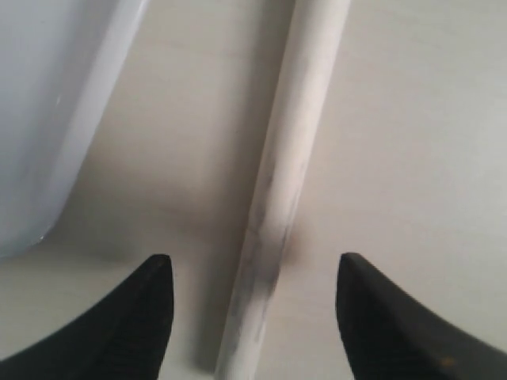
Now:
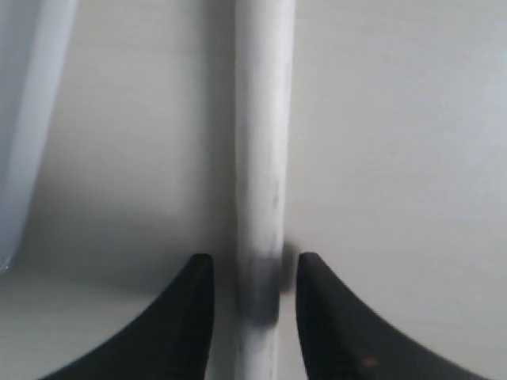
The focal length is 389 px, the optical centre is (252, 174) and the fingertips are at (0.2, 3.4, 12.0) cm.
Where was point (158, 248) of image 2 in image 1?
[177, 230]
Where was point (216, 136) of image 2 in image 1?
[246, 134]
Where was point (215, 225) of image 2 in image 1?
[230, 213]
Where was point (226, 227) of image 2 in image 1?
[239, 218]
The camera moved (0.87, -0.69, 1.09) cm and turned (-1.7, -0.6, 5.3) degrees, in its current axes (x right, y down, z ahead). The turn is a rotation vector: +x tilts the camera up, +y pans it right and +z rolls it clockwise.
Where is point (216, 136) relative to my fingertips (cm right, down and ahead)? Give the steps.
Same point in image 1: (246, 134)
Lens distortion: small
With the camera's turn undone = (246, 134) rotated by (1.7, 0.6, -5.3) degrees = (246, 123)
Parallax in x = 246 - 216 = 30 px
Pixels from centre = 246 - 252 = -6 px
Depth = (focal length * move right - pixels from centre * move ahead) / parallax = (389 * 0.87 - (-6) * 1.09) / 30 = (338.43 - (-6.54)) / 30 = 344.97 / 30 = 11.5 cm
Right of the camera = (x - centre x) * depth / focal length = (216 - 252) * 11.5 / 389 = -1.1 cm
Down from the camera = (y - centre y) * depth / focal length = (136 - 174) * 11.5 / 389 = -1.1 cm
From the fingertips = (right, down, depth) - fingertips = (-1.1, -1.1, 11.5) - (0.2, 3.4, 12.0) = (-1.3, -4.5, -0.5) cm
Between the fingers? no
